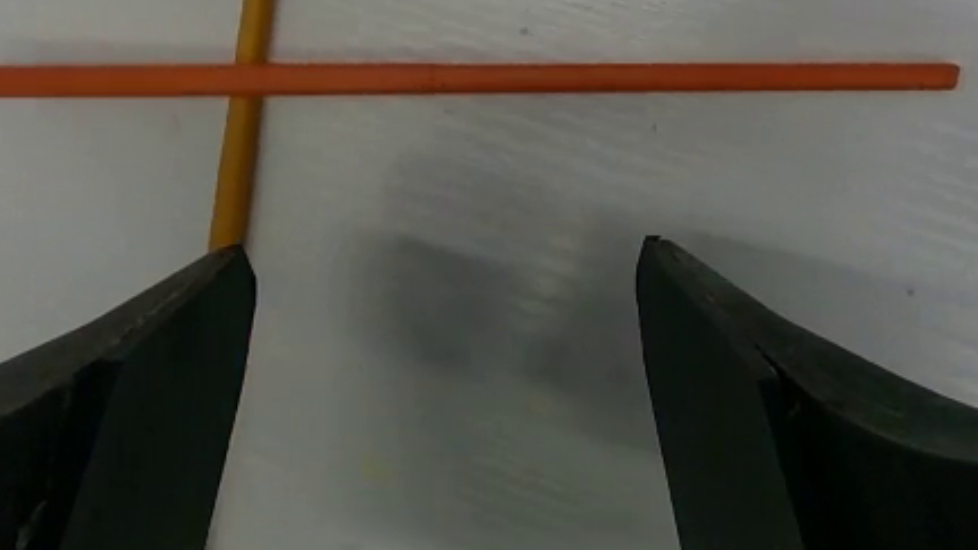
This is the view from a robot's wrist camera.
Teleop check — nudging the hand 0.03 meters forward, would it still be short of the orange-red stick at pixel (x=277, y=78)? Answer yes or no.
Answer:
yes
How far sideways must you move the gripper to be aligned with the orange-red stick? Answer in a sentence.
Answer:
The lateral shift required before the jaws line up with the orange-red stick is 0.033 meters left.
